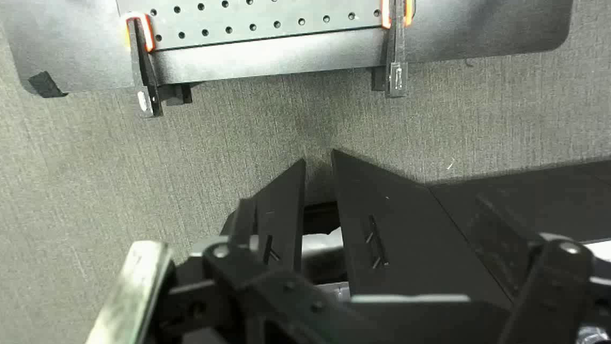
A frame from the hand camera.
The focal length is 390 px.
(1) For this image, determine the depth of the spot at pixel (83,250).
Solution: Somewhere near 1.47 m.
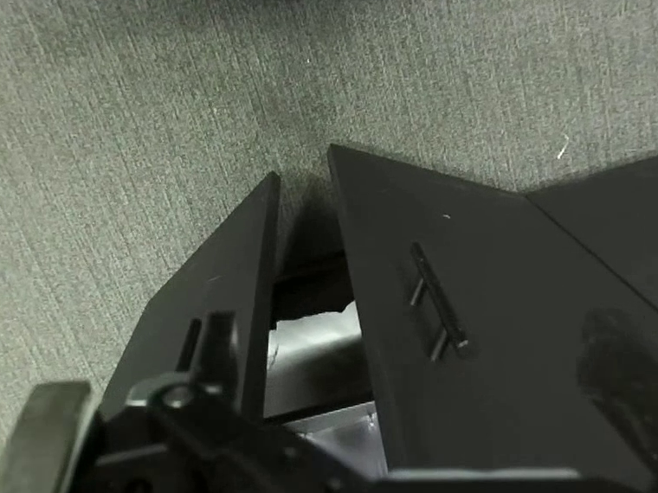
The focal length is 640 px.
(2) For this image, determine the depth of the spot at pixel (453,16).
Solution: Somewhere near 1.03 m.
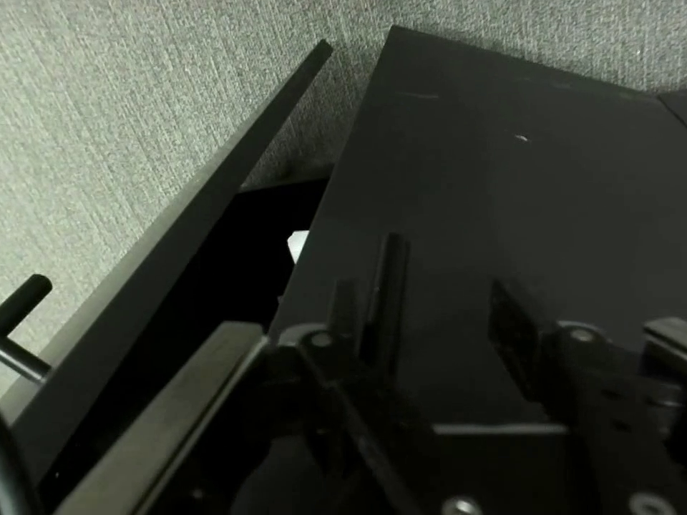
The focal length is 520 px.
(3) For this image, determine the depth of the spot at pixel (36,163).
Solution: Somewhere near 0.99 m.
